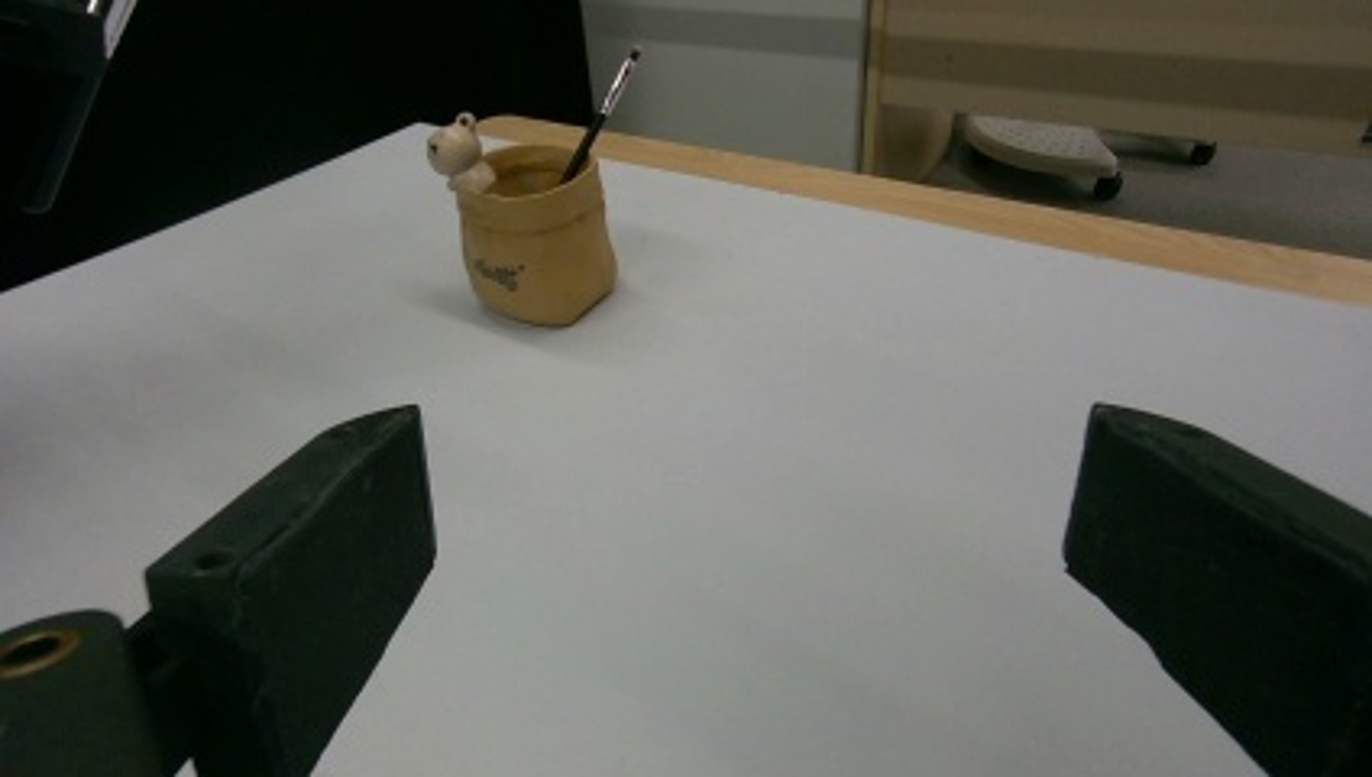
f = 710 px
1. Wider than 4 centimeters? I mean the cup at pixel x=535, y=234. (Y/N)
Y
